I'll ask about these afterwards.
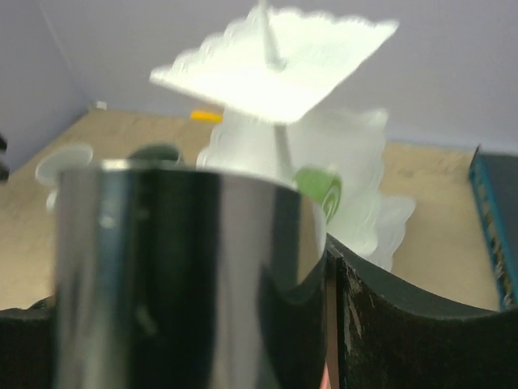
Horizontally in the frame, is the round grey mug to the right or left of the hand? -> left
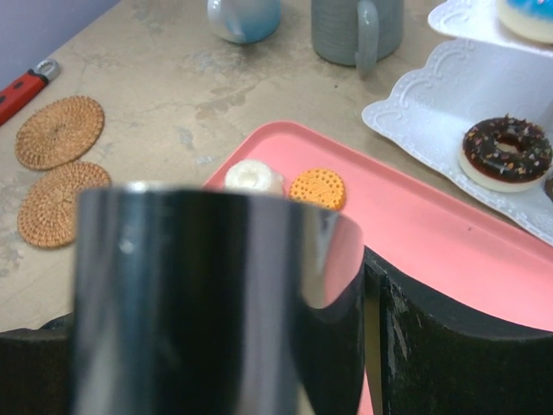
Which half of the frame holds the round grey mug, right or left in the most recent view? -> right
